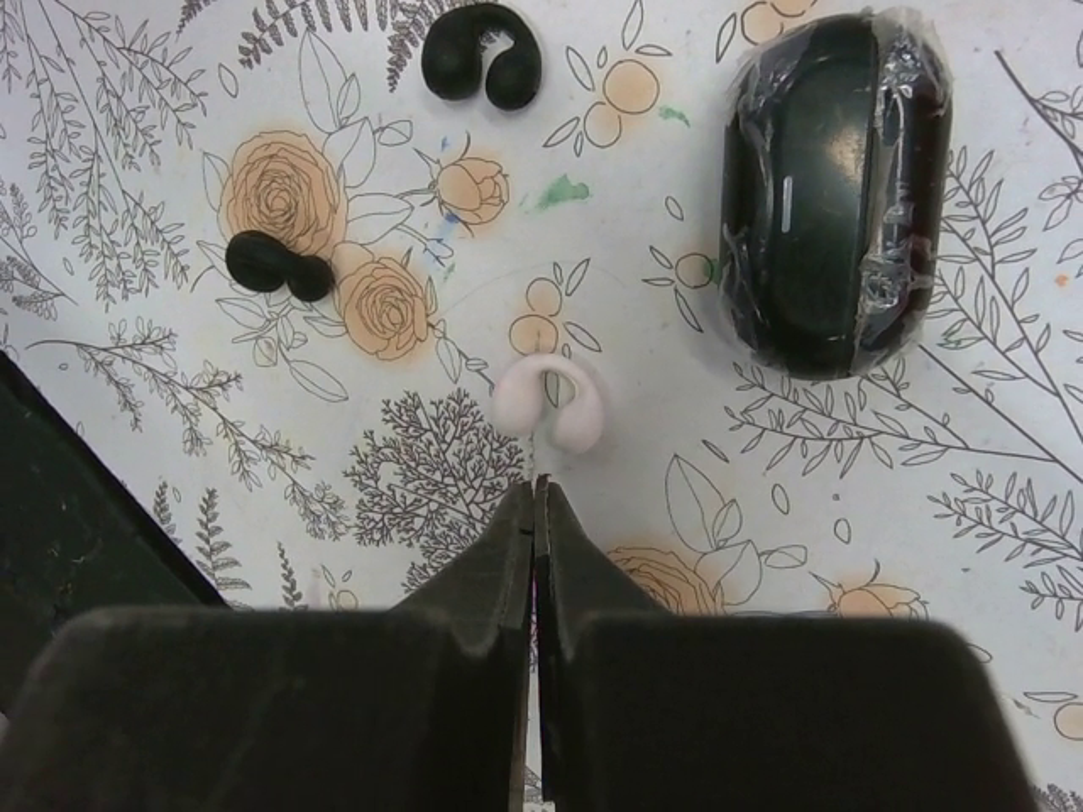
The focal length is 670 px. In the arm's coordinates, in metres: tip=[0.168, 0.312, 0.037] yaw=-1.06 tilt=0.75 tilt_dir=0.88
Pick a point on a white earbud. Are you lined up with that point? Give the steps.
White earbud: at (520, 393)
Going straight down, the gripper lands at: (566, 471)
Error right in the picture ≈ -0.012 m
Error up in the picture ≈ 0.020 m
Picture right, in the arm's axes = (cos(yaw), sin(yaw)) = (cos(-1.06), sin(-1.06)) = (0.489, -0.872)
Picture up, in the arm's axes = (-sin(yaw), cos(yaw)) = (0.872, 0.489)
Move = error right × picture right + error up × picture up = -0.012 × (0.489, -0.872) + 0.020 × (0.872, 0.489) = (0.012, 0.020) m
Goal = tip + move = (0.168, 0.312) + (0.012, 0.020) = (0.180, 0.332) m
Distance to move = √(0.012² + 0.020²) = 0.023 m
Lined up (within 0.02 m)? 0.023 ≥ 0.02, so no
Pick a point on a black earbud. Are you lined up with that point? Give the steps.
Black earbud: at (452, 43)
Going straight down, the gripper lands at: (566, 471)
Error right in the picture ≈ -0.023 m
Error up in the picture ≈ 0.100 m
Picture right, in the arm's axes = (cos(yaw), sin(yaw)) = (cos(-1.06), sin(-1.06)) = (0.489, -0.872)
Picture up, in the arm's axes = (-sin(yaw), cos(yaw)) = (0.872, 0.489)
Move = error right × picture right + error up × picture up = -0.023 × (0.489, -0.872) + 0.100 × (0.872, 0.489) = (0.076, 0.069) m
Goal = tip + move = (0.168, 0.312) + (0.076, 0.069) = (0.244, 0.381) m
Distance to move = √(0.076² + 0.069²) = 0.103 m
Lined up (within 0.02 m)? 0.103 ≥ 0.02, so no
